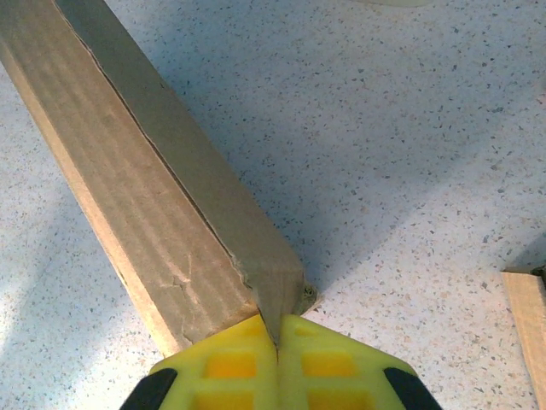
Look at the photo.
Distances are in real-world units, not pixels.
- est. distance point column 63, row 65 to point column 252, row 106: 189 mm
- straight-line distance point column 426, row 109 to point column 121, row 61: 220 mm
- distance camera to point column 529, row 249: 224 mm
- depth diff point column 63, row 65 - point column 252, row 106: -173 mm
